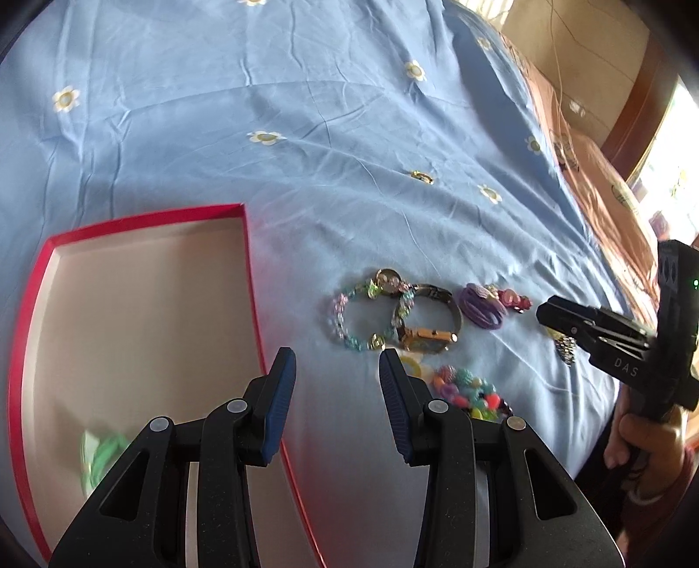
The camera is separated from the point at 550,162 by 42.5 cm.
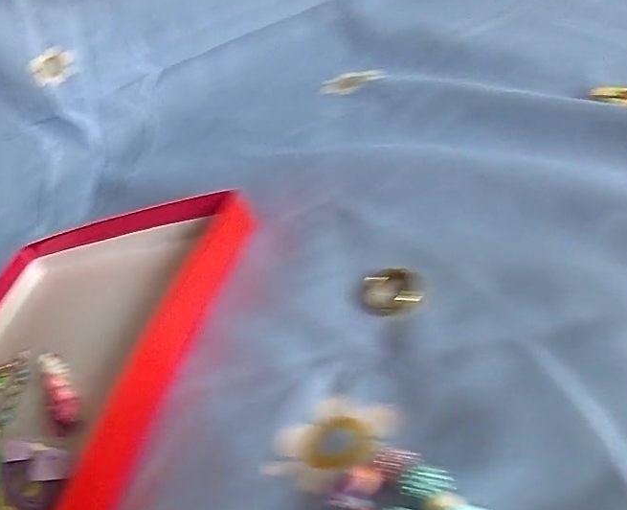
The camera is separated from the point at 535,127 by 29.2 cm.
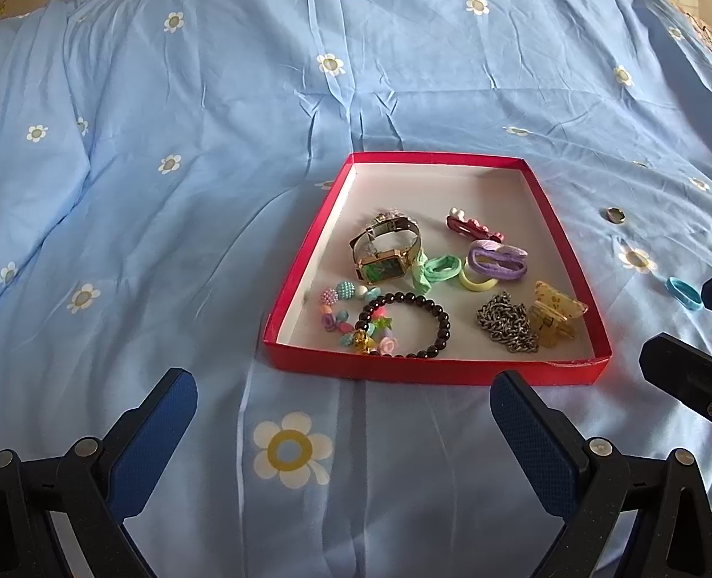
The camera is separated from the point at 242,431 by 18.8 cm.
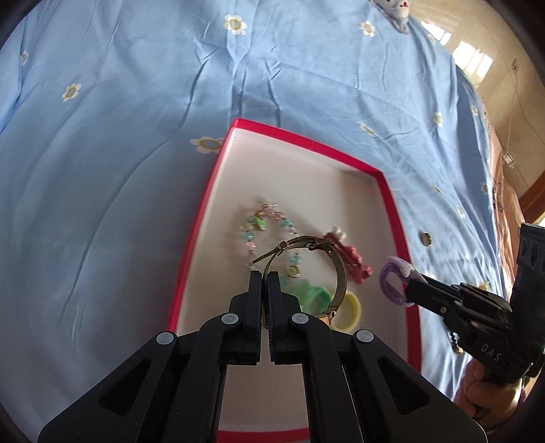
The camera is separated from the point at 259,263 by 16.3 cm.
